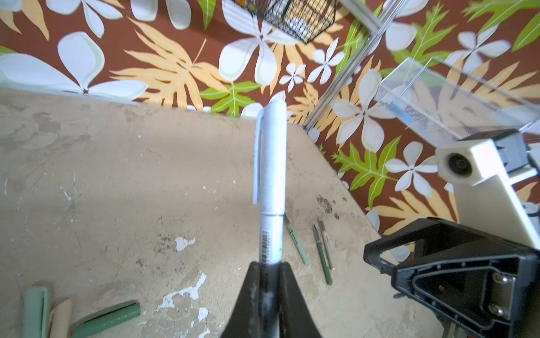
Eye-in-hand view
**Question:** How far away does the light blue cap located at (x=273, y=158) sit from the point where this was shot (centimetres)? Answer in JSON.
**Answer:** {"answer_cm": 9.6}

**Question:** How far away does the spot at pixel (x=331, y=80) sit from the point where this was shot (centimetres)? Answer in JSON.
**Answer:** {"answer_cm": 72.9}

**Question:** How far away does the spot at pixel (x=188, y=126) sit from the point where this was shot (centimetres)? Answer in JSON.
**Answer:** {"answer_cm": 47.2}

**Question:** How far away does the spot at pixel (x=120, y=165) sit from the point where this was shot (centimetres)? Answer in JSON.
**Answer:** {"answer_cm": 33.2}

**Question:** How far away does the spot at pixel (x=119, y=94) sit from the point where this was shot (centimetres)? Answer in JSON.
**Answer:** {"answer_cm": 44.1}

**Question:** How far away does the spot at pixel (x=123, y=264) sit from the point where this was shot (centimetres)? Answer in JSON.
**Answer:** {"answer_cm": 25.2}

